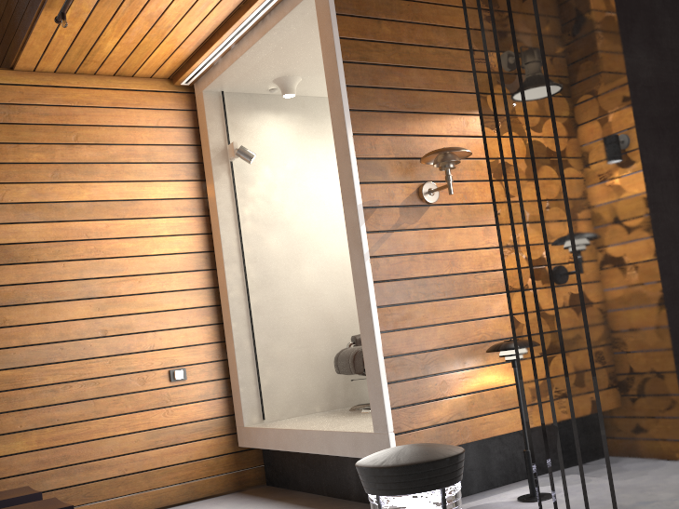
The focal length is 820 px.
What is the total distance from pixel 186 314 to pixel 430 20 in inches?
105

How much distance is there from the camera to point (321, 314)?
629cm

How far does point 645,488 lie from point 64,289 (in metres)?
4.59

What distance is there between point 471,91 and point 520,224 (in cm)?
319

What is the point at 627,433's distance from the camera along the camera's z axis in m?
1.70

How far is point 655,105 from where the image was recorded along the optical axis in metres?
1.91

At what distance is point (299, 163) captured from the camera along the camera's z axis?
6.41m

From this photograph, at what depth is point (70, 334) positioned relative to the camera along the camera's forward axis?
554 centimetres

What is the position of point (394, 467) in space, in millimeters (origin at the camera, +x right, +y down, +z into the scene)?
(126, 489, 1877)

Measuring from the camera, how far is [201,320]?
6004mm

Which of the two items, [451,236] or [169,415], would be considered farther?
[169,415]

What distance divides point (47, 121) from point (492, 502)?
3.81 metres

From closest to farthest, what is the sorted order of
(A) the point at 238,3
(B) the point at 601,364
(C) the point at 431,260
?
(B) the point at 601,364, (C) the point at 431,260, (A) the point at 238,3

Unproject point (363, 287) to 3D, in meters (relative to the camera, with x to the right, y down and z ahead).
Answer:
(0.13, 0.18, 4.37)

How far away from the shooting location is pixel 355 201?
4.39m

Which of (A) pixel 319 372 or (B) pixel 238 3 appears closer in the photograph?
(B) pixel 238 3

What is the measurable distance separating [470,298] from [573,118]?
2955 millimetres

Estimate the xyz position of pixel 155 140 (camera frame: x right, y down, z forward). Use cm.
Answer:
(-133, -83, 605)

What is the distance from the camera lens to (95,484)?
215 inches

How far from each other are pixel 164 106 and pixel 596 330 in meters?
4.94

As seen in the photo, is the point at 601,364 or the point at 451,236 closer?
the point at 601,364

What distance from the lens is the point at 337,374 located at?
628cm

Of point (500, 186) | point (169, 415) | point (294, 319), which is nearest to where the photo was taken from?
point (500, 186)
